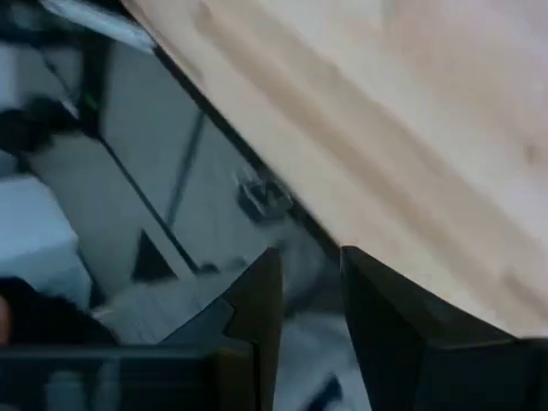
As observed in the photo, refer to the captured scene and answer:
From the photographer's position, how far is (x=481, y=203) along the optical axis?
27.9cm

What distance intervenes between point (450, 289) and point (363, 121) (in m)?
0.16

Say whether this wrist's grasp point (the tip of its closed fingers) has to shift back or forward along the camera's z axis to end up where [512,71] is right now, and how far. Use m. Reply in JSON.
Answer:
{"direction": "forward", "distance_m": 0.136}

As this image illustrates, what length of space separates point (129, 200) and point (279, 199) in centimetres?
44.2

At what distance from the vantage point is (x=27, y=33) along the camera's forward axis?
1.997 ft

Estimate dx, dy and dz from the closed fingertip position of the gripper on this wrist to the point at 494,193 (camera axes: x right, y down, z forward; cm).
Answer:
(15.0, -2.7, 16.1)

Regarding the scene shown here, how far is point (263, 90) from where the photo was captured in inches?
16.31

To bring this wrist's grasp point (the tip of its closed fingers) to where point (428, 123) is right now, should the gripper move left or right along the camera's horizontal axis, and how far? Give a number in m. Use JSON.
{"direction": "right", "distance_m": 0.110}

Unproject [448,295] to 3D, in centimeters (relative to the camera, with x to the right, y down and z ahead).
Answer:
(15.0, 7.7, 31.5)

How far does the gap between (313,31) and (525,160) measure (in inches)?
8.44

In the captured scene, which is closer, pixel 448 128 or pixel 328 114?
pixel 448 128

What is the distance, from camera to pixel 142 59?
0.58m

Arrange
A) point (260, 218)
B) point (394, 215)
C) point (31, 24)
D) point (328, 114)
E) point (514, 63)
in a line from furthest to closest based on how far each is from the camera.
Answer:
1. point (31, 24)
2. point (260, 218)
3. point (328, 114)
4. point (394, 215)
5. point (514, 63)

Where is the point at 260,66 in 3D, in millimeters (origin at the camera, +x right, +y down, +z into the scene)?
(-14, -152, 408)

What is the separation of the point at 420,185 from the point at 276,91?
0.18 meters

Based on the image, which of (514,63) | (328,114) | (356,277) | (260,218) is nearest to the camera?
(356,277)

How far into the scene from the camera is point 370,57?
0.32m

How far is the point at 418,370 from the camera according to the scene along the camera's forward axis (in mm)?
60

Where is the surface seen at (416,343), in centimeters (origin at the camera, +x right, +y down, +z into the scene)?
(2.3, 2.2, 6.0)

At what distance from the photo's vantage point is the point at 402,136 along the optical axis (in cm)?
31.1

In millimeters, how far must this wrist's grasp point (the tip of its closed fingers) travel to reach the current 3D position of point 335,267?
297

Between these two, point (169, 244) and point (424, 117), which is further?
point (169, 244)

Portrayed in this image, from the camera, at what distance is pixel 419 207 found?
31.5 cm

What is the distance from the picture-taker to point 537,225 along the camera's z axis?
25.6cm

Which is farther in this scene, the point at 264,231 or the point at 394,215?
the point at 264,231

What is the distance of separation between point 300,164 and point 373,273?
32.0 cm

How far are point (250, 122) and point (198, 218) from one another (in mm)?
204
